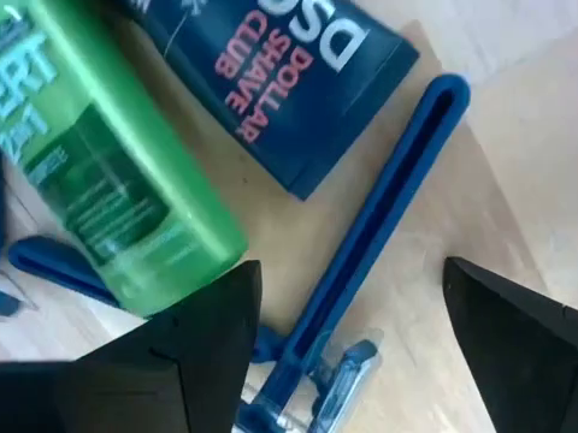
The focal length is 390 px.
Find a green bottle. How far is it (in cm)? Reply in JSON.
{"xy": [39, 72], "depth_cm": 7.9}
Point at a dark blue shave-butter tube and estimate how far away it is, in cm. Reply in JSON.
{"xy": [293, 66], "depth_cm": 8.1}
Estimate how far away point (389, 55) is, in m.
0.08
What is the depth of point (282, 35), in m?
0.08
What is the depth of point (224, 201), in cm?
10.9
